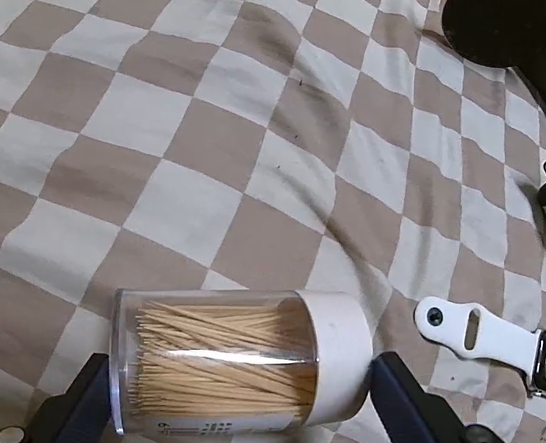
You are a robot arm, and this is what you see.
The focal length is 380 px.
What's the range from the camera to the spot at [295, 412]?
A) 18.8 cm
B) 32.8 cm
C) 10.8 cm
C
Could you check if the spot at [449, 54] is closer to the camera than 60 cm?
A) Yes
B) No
A
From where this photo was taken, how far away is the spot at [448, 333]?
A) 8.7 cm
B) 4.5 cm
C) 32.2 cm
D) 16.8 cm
D
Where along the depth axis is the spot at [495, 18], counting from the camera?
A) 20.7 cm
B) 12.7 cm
A
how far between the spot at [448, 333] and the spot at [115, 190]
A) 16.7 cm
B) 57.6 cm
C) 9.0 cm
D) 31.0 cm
A
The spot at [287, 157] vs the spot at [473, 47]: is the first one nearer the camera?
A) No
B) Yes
B
